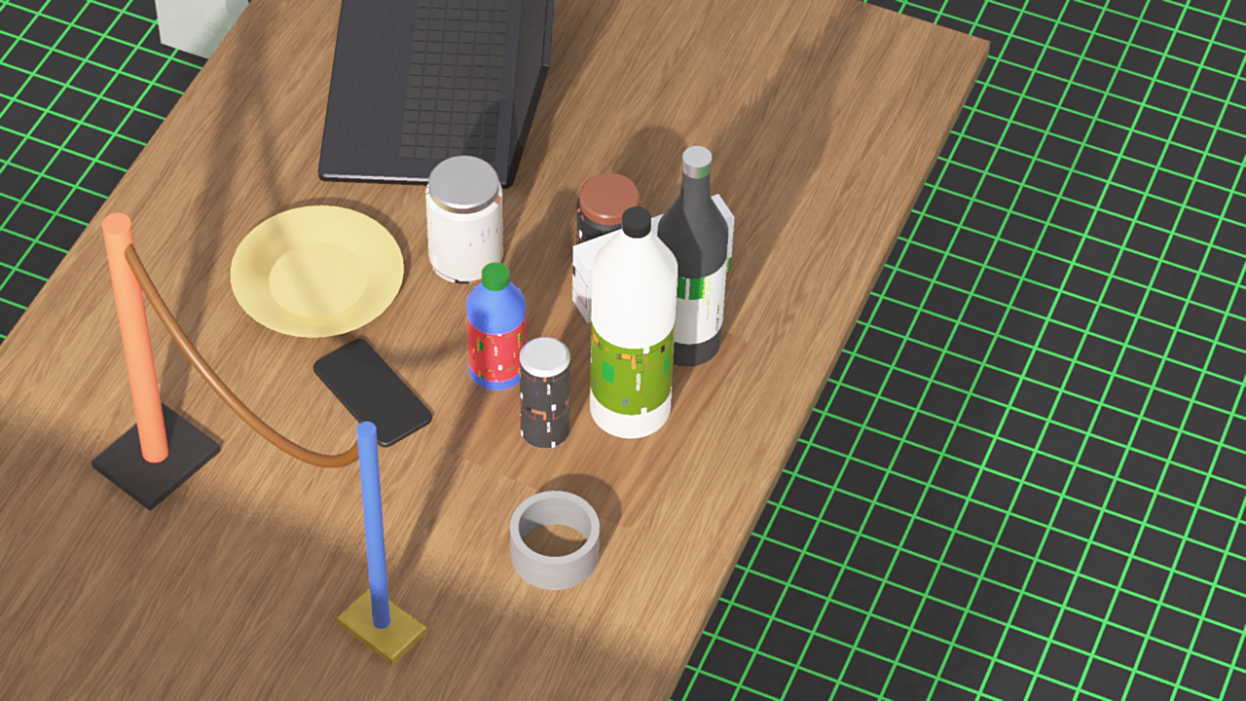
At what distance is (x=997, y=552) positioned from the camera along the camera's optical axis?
159.59 inches

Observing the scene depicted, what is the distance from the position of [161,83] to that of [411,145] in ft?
3.950

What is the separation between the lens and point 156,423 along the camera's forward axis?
3128mm

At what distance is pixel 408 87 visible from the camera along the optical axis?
139.14 inches

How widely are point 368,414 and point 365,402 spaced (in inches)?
0.65

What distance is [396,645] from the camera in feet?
9.966

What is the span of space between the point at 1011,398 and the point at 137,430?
4.850 ft

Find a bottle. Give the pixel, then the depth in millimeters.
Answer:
[633, 329], 3083 millimeters

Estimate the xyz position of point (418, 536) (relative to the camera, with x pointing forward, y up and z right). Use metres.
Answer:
(3.141, -0.196, -0.216)

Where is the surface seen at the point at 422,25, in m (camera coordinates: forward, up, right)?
(3.597, 0.392, -0.241)

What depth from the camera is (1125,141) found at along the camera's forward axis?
453.7 centimetres

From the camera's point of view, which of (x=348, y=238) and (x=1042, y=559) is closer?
(x=348, y=238)

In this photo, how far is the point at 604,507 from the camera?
10.398ft

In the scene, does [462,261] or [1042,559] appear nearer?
[462,261]

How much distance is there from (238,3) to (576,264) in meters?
1.423

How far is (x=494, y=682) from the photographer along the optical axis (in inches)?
119.28

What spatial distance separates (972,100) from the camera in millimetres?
4584

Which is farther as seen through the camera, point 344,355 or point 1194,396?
point 1194,396
